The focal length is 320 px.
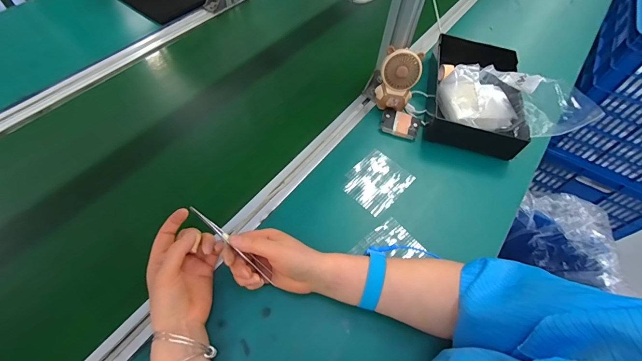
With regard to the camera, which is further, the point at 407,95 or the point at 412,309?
the point at 407,95

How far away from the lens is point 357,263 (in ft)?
1.293

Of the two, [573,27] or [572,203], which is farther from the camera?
[573,27]

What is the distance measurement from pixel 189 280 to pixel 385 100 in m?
0.429

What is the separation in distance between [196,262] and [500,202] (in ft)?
1.581

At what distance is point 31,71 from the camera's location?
75.9 cm

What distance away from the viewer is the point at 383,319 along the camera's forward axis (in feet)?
1.334

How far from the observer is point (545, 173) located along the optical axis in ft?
3.703

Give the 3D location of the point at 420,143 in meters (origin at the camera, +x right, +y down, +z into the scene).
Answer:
(0.175, -0.066, 0.566)

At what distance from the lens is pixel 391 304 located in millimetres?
388

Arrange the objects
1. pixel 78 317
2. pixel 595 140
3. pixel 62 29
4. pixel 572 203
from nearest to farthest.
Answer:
1. pixel 572 203
2. pixel 78 317
3. pixel 62 29
4. pixel 595 140

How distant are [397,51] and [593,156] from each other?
858 millimetres

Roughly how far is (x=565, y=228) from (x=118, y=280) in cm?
103.2

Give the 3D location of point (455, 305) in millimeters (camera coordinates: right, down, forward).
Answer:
(154, 143, 367)

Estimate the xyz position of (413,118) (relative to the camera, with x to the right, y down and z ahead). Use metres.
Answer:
(0.170, -0.113, 0.588)

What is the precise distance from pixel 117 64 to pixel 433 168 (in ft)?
2.105

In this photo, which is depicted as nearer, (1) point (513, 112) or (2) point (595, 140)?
(1) point (513, 112)

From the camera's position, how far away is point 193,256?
1.321 ft

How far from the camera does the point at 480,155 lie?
56.5 cm

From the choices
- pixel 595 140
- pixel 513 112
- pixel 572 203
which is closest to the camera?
pixel 513 112

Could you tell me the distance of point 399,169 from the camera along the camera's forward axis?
0.536 metres

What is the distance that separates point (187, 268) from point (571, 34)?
1.067m

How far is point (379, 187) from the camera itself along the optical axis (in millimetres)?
515
